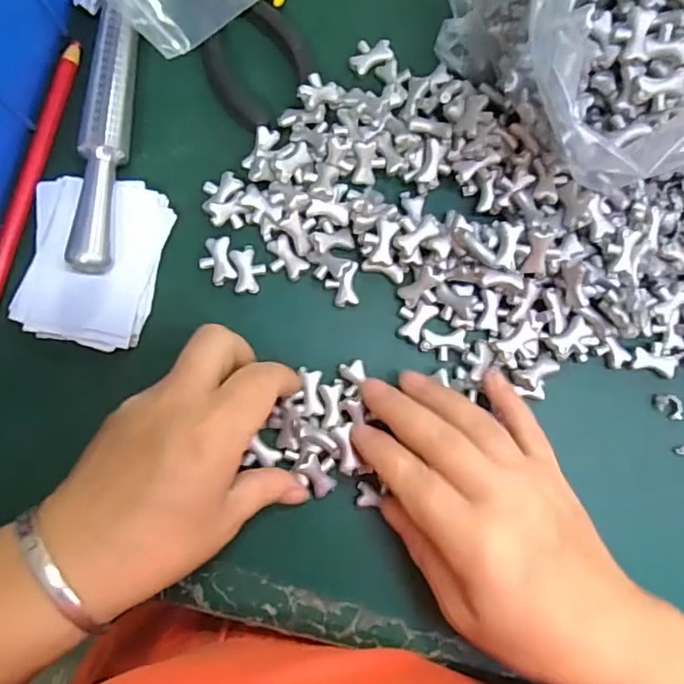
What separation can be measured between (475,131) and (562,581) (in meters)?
0.214

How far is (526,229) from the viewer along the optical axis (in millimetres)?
288

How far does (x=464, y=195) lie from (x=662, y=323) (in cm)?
12.6

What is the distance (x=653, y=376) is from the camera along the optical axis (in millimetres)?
307

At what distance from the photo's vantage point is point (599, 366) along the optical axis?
309 millimetres

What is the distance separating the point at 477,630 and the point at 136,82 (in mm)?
316

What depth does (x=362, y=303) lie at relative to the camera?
0.304 metres

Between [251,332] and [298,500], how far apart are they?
88 millimetres

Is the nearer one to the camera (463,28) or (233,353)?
(233,353)

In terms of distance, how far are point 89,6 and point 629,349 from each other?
1.108 feet

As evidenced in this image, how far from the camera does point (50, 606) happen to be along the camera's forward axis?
0.673 feet

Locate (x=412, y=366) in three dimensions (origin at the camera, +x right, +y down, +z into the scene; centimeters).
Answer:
(3.7, 1.3, 30.2)

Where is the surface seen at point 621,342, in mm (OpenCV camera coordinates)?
(149, 0, 306)

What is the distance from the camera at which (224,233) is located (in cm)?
30.1

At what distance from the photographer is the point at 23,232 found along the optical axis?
29.5 cm

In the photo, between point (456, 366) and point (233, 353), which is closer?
point (233, 353)

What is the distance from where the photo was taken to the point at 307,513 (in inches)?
11.54

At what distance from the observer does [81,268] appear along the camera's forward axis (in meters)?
0.279

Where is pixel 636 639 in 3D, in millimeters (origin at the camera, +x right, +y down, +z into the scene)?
(118, 119, 231)

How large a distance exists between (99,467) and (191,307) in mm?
100

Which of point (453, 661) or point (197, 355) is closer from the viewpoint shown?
point (197, 355)
